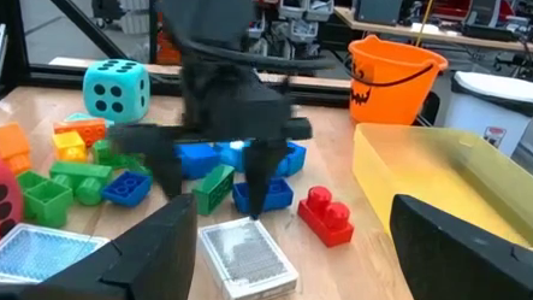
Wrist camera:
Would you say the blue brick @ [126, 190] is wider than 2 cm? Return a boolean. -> true
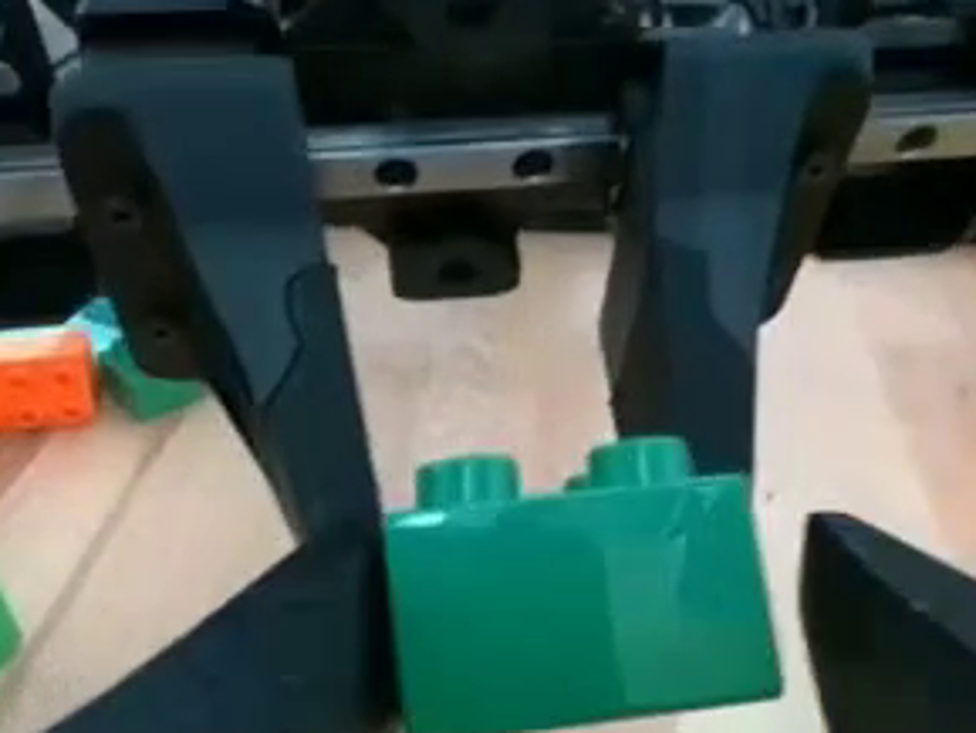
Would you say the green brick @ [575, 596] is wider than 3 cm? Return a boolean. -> false
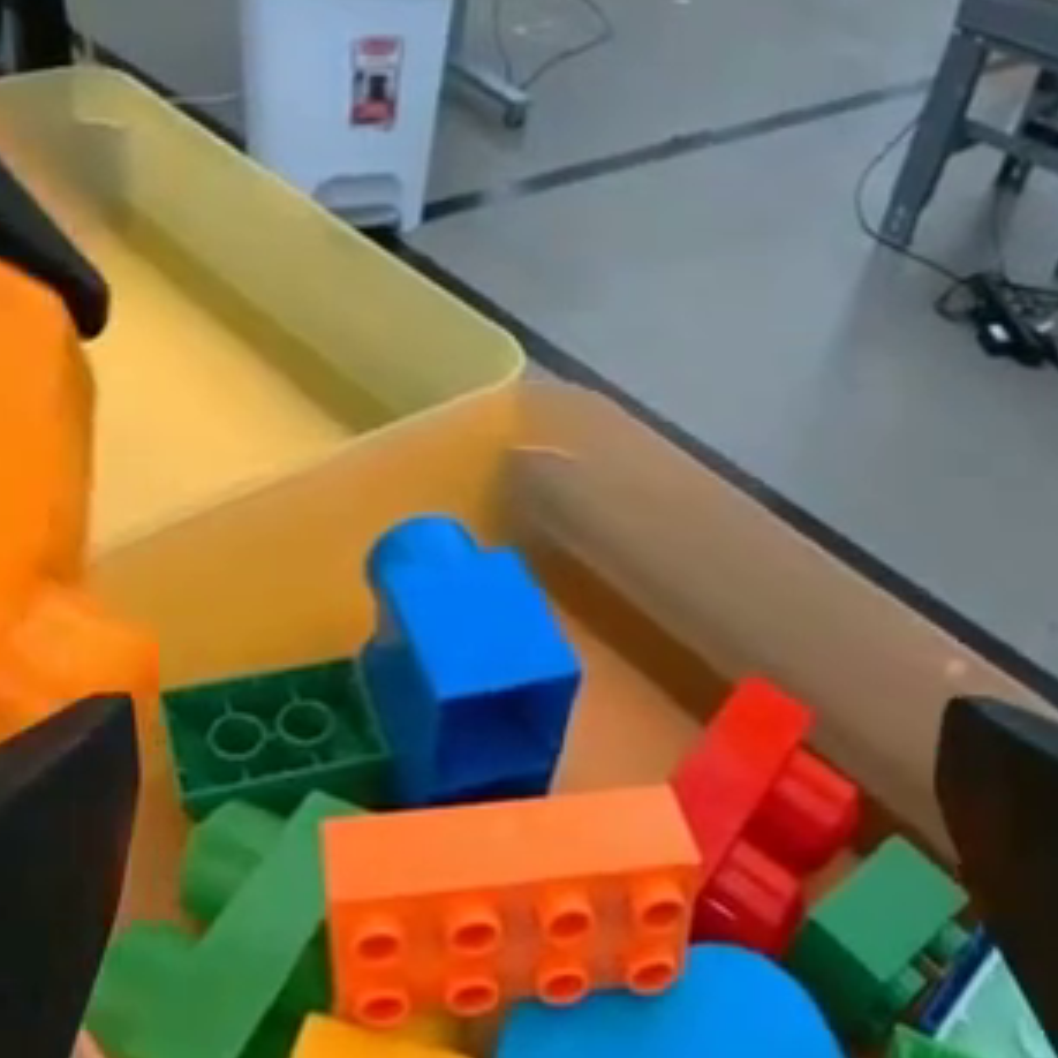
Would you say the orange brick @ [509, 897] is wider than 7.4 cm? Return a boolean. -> false
